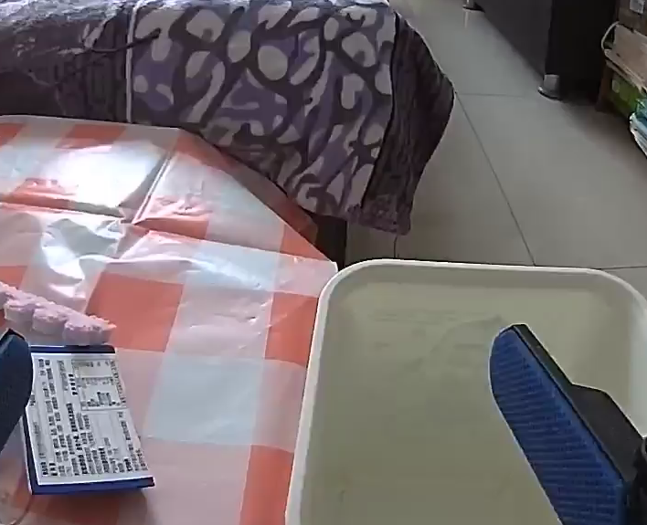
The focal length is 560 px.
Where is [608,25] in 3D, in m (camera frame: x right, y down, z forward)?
(0.632, -0.483, 1.031)

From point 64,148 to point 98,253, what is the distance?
0.173 meters

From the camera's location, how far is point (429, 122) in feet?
1.964

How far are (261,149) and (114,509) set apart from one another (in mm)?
400

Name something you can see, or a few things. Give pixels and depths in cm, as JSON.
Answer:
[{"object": "purple cover", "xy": [83, 21], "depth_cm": 52.8}]

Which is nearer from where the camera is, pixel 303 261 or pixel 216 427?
pixel 216 427

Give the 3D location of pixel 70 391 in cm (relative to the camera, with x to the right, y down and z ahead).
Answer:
(-12.1, 6.7, 25.3)

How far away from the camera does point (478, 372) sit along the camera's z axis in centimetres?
41.9

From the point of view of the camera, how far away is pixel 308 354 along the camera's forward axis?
0.316 metres

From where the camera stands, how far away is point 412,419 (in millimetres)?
458

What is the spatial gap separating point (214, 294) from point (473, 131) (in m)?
0.852

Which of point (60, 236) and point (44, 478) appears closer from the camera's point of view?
point (44, 478)

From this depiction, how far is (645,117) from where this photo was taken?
0.868 m

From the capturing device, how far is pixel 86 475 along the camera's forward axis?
0.721 ft

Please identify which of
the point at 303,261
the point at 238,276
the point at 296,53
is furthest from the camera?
the point at 296,53

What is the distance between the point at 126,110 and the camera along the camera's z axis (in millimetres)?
545

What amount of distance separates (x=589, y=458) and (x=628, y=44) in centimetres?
115.5

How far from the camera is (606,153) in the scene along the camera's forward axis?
1005mm
